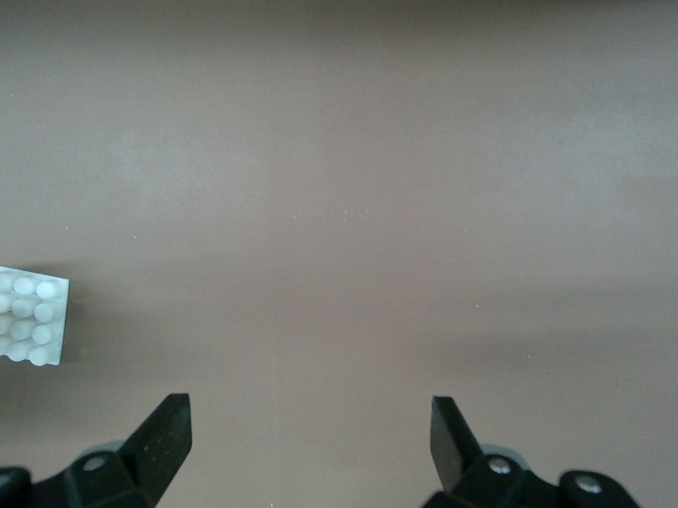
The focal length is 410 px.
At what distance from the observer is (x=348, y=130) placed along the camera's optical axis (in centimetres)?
53.9

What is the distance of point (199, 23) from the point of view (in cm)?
53.4

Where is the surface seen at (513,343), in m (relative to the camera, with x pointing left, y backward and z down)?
(-0.234, -0.557, 0.120)

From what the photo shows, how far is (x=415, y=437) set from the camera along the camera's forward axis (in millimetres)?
577

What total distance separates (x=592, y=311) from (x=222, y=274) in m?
0.505

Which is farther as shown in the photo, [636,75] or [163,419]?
[636,75]

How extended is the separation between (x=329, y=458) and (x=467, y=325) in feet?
0.899

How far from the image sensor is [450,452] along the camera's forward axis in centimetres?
12.1

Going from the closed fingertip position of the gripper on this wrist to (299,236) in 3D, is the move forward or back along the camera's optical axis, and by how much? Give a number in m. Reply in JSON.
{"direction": "forward", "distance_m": 0.392}

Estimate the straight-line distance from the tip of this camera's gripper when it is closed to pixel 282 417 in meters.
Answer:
0.459

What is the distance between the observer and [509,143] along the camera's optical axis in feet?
1.742

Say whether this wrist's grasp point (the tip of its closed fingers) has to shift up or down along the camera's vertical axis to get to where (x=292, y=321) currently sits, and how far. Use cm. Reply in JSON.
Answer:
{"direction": "down", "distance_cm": 3.1}

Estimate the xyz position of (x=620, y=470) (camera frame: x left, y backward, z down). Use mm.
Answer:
(-390, -568, 301)

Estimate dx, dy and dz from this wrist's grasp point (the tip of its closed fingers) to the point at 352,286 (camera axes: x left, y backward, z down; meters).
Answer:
(-0.025, -0.395, -0.018)

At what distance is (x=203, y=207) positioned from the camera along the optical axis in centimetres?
55.8

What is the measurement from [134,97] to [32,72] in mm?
144

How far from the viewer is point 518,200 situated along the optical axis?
21.17 inches

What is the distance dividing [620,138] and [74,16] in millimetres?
733

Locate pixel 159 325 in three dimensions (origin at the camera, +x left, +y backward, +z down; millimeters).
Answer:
(258, -578, 99)

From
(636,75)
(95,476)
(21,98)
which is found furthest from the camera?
(21,98)

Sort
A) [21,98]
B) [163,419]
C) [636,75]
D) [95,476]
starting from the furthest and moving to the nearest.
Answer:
[21,98], [636,75], [163,419], [95,476]

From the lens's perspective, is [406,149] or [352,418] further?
[352,418]

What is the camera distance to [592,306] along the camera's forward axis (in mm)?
547

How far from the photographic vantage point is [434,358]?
564 millimetres

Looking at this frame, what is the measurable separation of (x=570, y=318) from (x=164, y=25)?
26.27 inches

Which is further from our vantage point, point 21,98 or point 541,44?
point 21,98

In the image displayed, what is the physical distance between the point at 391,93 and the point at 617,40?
0.290m
